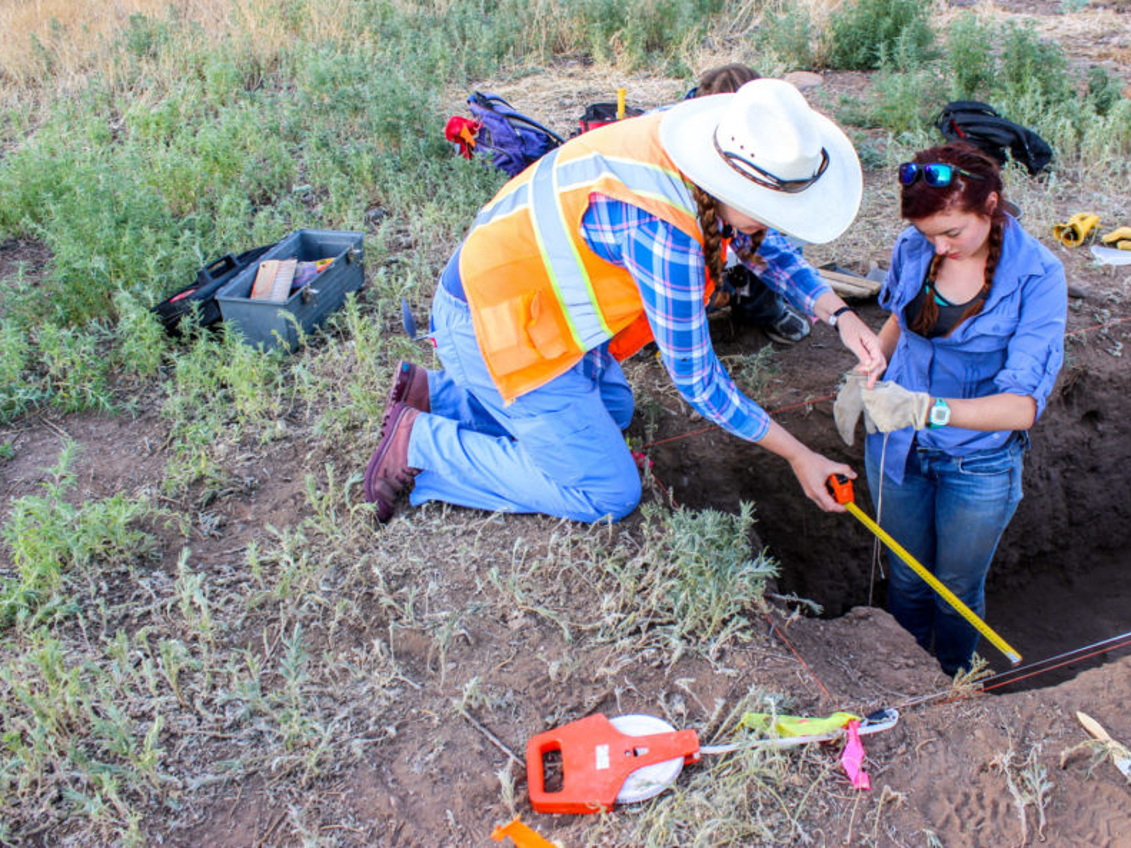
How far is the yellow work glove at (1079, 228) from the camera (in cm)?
431.2
